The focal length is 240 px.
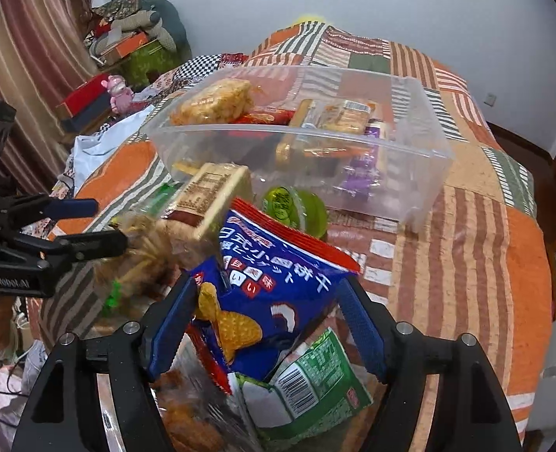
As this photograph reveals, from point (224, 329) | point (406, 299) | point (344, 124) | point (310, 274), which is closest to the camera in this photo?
point (224, 329)

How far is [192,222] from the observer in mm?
136

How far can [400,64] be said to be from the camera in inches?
18.14

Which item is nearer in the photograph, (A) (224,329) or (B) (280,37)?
(A) (224,329)

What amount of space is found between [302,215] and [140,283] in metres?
0.117

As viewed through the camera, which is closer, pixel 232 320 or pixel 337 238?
pixel 232 320

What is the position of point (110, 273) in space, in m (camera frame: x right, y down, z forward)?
(-0.111, 0.032, 0.130)

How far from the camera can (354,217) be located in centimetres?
19.7

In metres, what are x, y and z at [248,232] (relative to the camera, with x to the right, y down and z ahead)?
(-0.017, 0.004, 0.136)

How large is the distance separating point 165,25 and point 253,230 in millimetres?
1781

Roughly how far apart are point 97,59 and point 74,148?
1165mm

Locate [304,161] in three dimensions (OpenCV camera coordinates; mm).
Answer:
(19, -45, 165)

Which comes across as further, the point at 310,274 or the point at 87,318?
the point at 87,318

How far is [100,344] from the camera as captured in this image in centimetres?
6.0

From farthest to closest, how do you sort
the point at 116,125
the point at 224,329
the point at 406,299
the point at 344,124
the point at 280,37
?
1. the point at 116,125
2. the point at 280,37
3. the point at 344,124
4. the point at 406,299
5. the point at 224,329

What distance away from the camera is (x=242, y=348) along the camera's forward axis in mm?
99

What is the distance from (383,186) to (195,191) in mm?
130

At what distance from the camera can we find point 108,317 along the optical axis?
14.4cm

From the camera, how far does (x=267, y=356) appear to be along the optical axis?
10.3 cm

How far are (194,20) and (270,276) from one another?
185.6cm

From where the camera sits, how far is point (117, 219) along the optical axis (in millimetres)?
147

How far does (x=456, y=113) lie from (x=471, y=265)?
39.4 centimetres

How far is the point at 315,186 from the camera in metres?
0.184
